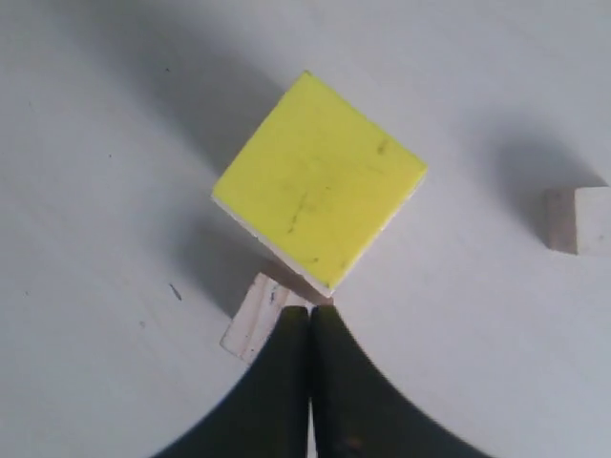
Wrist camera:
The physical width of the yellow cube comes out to 0.060 m.
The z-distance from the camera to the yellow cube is 0.177 m.
